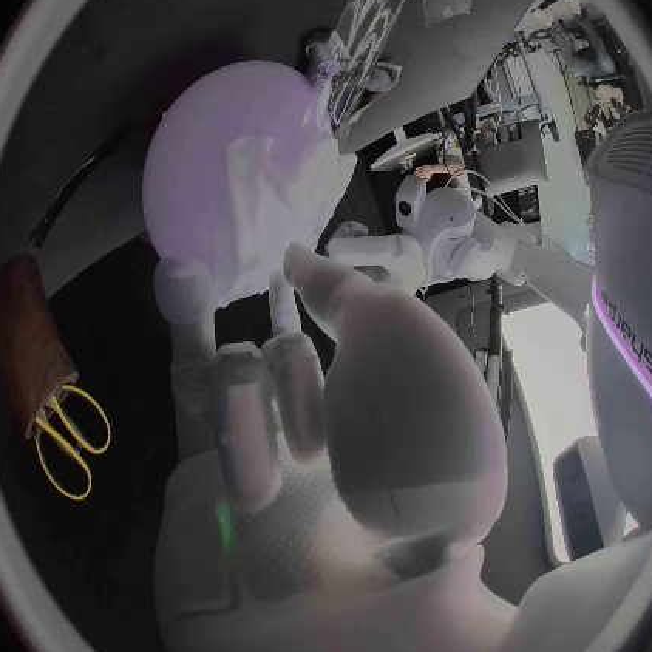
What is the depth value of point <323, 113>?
Roughly 115 mm.
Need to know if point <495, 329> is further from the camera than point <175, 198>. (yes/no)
Yes.
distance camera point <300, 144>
Roughly 118 mm.
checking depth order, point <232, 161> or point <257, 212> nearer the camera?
Point <232, 161>.
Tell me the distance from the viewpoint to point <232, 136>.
Roughly 98 mm.
